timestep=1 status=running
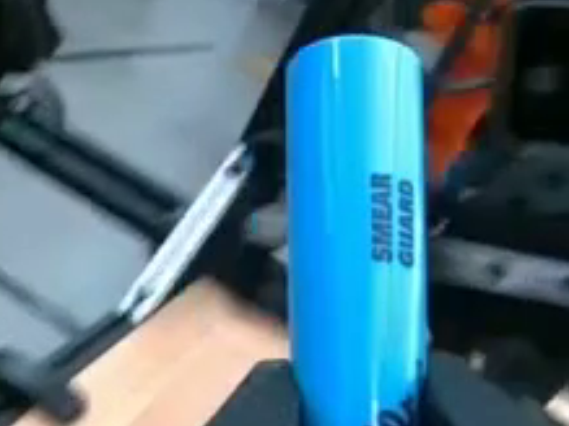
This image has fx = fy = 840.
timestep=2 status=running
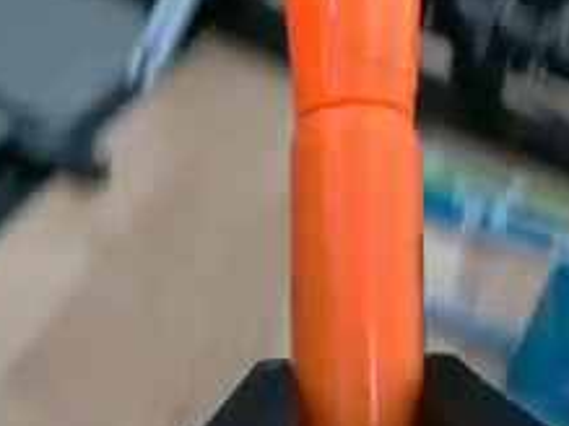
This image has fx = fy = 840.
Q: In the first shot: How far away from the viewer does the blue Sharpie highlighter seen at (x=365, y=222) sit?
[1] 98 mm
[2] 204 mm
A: [1] 98 mm
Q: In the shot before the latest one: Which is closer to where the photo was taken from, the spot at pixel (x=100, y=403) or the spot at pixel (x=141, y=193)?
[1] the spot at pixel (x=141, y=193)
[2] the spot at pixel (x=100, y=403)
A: [2] the spot at pixel (x=100, y=403)
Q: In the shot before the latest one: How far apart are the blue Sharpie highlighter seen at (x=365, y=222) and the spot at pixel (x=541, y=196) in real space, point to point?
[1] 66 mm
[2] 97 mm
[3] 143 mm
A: [3] 143 mm
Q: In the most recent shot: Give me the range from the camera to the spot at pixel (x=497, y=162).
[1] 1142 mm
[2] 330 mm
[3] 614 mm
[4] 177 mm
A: [3] 614 mm
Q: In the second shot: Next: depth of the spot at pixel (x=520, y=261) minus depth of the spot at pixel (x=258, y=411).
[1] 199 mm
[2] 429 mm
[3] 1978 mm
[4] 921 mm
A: [2] 429 mm
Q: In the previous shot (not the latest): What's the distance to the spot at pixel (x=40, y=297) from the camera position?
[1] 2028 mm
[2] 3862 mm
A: [1] 2028 mm
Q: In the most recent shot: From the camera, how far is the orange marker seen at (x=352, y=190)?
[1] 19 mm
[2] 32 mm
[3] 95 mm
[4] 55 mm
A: [3] 95 mm
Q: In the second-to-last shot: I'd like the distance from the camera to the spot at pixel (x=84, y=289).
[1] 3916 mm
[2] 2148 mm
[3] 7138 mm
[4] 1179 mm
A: [2] 2148 mm
